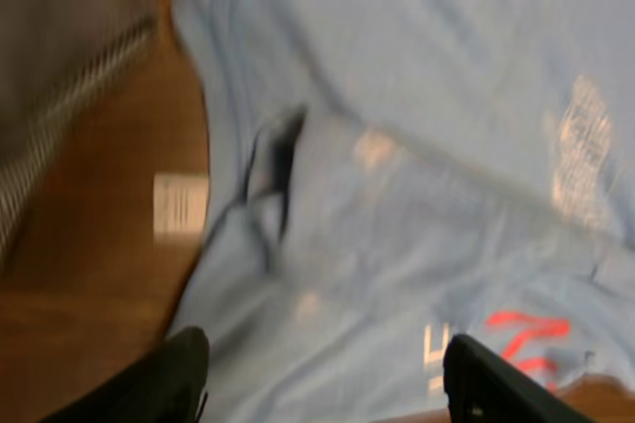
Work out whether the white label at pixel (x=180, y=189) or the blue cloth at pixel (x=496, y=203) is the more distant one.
The blue cloth.
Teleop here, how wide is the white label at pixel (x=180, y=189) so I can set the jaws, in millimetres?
23 millimetres.
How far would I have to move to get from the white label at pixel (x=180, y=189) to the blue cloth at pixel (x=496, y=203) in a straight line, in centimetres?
18.2 centimetres.
